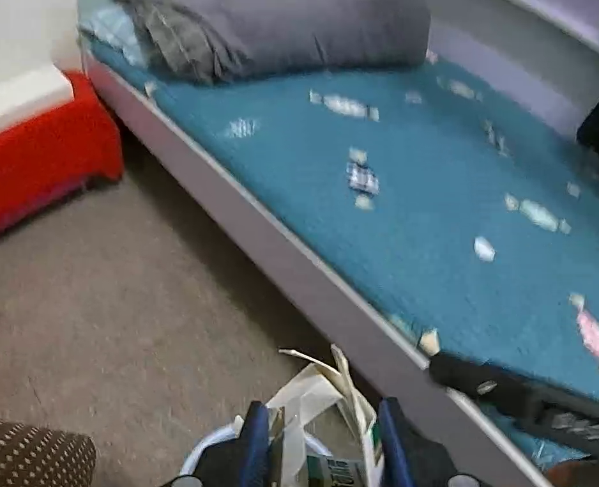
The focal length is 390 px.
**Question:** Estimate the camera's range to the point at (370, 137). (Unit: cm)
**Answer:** 82.2 cm

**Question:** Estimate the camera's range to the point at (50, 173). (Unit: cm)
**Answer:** 99.0 cm

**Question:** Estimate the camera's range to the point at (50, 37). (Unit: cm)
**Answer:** 98.9 cm

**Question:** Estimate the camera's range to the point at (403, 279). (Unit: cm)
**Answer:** 54.8 cm

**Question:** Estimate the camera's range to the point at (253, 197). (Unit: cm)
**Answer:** 65.8 cm

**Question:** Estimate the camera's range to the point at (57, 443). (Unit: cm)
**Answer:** 26.2 cm

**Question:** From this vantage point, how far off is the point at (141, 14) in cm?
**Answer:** 86.7 cm

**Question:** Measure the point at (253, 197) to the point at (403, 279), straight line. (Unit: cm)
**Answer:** 28.2 cm

